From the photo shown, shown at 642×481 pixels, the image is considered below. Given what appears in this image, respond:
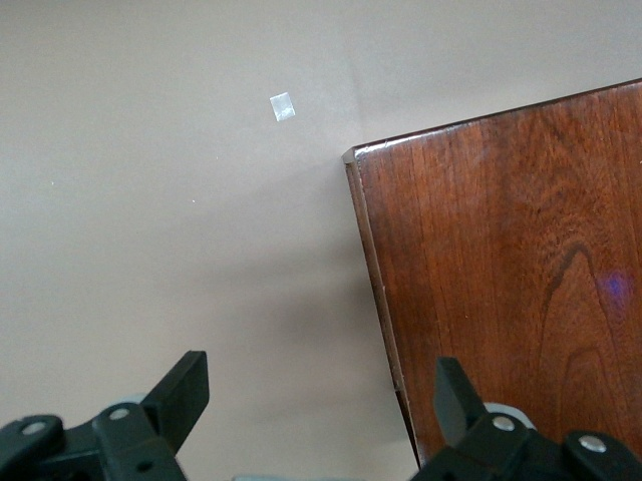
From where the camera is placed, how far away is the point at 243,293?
1.729ft

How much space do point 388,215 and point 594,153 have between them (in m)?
0.162

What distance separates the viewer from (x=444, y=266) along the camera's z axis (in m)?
0.306

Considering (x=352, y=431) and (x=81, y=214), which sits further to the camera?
(x=352, y=431)

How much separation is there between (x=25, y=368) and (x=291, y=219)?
0.436 meters

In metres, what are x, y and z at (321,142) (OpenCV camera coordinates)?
(-0.003, -0.129, 0.492)

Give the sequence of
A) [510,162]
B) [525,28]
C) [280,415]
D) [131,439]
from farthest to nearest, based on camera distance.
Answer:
[280,415]
[525,28]
[510,162]
[131,439]

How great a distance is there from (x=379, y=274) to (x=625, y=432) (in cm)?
26.0

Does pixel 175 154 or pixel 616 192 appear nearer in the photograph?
pixel 616 192

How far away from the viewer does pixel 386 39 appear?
46.9 cm

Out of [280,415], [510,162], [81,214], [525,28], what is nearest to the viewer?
[510,162]

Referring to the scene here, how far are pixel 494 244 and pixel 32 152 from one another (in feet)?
1.815

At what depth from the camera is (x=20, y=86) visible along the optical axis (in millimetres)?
479

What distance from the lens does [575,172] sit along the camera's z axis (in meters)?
0.294

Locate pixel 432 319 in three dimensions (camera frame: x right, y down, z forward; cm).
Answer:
(8.8, 6.0, 31.4)

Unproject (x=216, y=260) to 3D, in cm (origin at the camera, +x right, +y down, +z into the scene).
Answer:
(-14.4, 2.0, 51.9)

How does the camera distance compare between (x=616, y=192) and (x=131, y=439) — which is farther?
(x=616, y=192)

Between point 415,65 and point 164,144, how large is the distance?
1.082 feet

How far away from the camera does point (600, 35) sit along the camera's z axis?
0.468m

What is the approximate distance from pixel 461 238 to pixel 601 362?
0.538ft

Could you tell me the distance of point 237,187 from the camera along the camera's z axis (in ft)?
1.646

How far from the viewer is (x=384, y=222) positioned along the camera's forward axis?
300 millimetres

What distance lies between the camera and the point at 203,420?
1.837 feet
